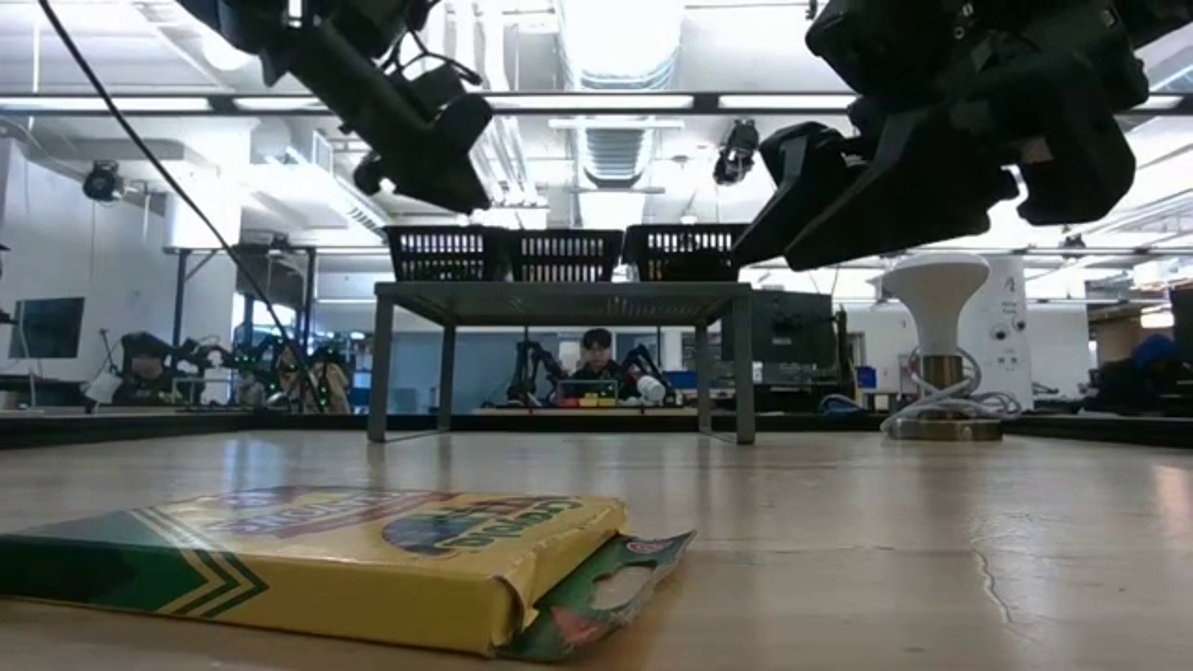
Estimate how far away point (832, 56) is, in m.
0.30
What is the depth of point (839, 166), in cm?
32.4
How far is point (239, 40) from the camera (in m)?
0.49
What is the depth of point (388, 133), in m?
0.53
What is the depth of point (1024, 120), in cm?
23.5
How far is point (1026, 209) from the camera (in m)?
0.24
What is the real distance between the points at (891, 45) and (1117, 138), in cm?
9.8
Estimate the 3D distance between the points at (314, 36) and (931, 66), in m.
0.44
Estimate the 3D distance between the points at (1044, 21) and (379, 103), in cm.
46.0
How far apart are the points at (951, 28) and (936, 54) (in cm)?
1.7
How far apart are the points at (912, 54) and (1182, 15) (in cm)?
16.0
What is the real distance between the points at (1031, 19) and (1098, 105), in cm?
11.3
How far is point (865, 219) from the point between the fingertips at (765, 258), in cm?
4.7
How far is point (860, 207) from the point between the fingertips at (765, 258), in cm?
4.7
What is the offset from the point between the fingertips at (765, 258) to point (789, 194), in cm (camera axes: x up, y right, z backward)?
3.6, 2.0, -2.8
